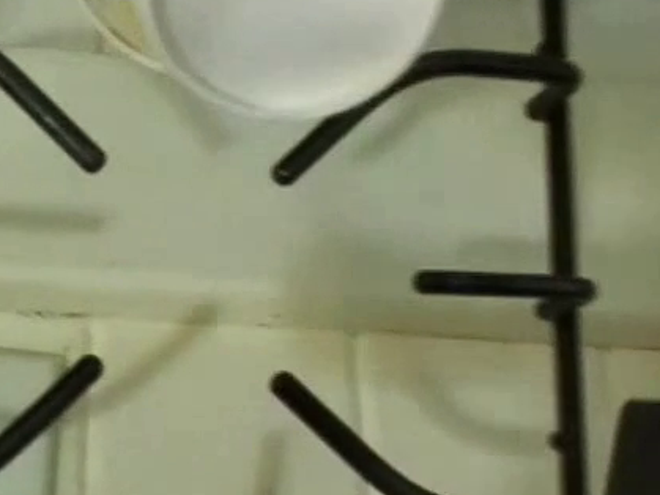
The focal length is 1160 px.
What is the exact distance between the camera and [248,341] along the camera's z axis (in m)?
0.367

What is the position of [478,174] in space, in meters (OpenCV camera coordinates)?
(0.048, -0.024, 0.413)

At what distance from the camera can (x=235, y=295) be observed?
36.1 centimetres

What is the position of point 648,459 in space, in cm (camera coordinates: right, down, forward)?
(3.9, 2.7, 15.8)

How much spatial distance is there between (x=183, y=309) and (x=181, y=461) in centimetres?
5.0

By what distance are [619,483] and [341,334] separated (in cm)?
21.2

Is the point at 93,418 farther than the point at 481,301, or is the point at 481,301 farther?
the point at 481,301

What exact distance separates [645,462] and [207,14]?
125 mm

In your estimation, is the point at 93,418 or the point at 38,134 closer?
the point at 93,418

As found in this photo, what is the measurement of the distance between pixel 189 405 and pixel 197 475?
23mm

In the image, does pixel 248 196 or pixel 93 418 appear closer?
pixel 93 418

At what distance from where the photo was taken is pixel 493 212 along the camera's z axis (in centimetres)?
40.4

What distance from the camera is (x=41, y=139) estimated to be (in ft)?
1.234

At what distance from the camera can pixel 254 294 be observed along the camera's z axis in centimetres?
36.2

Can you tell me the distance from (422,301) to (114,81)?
0.131 m

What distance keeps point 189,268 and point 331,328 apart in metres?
0.050

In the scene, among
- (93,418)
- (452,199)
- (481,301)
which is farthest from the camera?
(452,199)

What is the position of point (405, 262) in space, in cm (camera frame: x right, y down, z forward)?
(2.3, 0.5, 38.2)

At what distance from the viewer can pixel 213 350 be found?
362mm

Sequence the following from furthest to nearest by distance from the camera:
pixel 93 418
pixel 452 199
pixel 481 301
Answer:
pixel 452 199, pixel 481 301, pixel 93 418

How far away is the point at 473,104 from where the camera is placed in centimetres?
43.4

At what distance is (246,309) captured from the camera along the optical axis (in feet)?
1.195

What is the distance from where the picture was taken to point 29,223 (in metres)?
0.355
